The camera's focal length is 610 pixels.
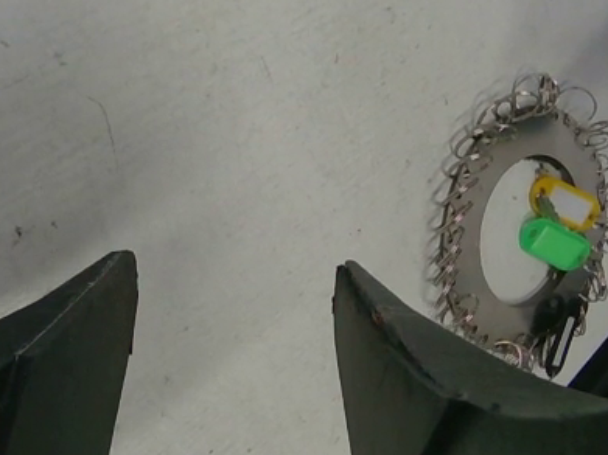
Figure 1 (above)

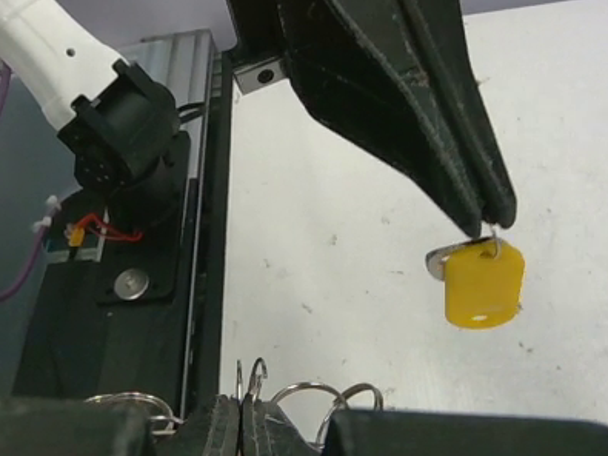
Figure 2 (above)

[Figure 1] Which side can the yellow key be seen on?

Right.

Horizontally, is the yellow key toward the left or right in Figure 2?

Right.

